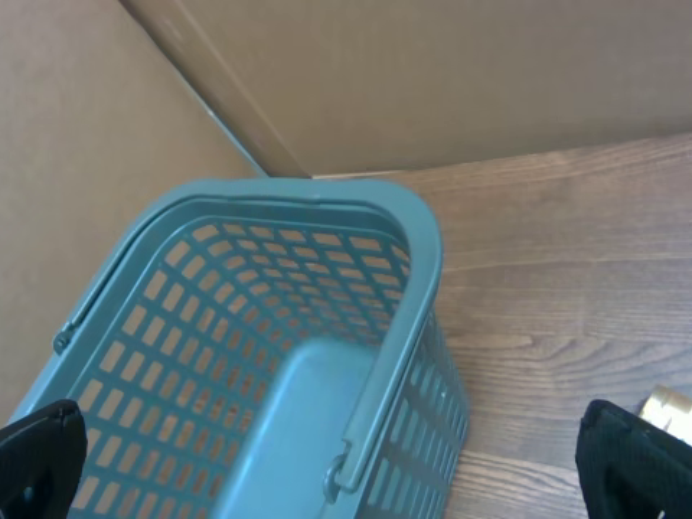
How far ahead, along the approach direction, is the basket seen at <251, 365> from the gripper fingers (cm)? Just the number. 35.1
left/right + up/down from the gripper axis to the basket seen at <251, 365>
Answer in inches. left: 3.1 and down: 10.5
